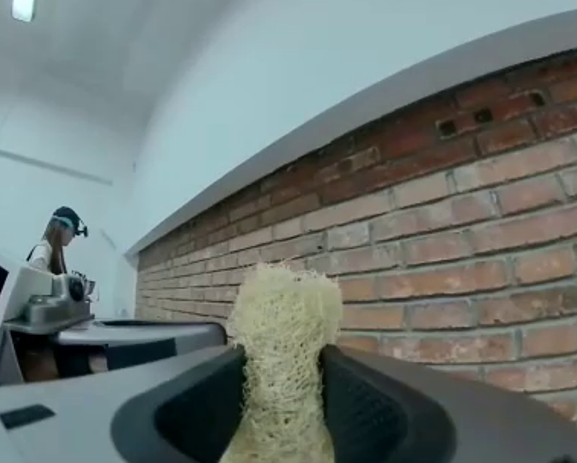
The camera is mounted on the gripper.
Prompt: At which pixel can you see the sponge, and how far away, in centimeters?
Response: x=283, y=349, 9 cm

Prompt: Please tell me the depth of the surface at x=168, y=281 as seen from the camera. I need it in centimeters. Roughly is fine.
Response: The camera is 123 cm from the surface at x=168, y=281.

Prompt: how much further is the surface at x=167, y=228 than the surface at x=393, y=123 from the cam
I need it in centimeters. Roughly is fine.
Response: 67 cm more distance.

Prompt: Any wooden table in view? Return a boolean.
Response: False

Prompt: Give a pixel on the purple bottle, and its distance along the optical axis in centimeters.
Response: I don't see any purple bottle in this image.

